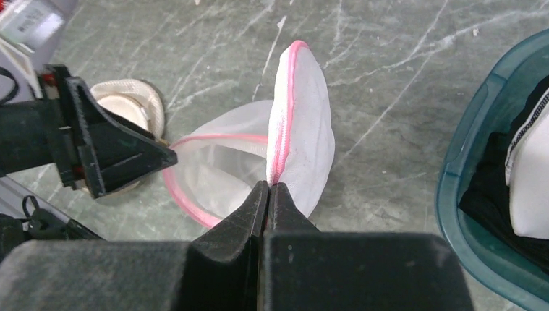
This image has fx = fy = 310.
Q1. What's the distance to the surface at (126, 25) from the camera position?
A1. 61 centimeters

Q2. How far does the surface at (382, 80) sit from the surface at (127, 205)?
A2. 43 centimeters

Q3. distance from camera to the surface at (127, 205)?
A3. 52 centimeters

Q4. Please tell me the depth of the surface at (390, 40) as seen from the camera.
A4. 41 centimeters

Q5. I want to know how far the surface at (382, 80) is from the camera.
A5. 40 centimeters

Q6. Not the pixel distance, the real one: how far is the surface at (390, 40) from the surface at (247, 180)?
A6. 26 centimeters

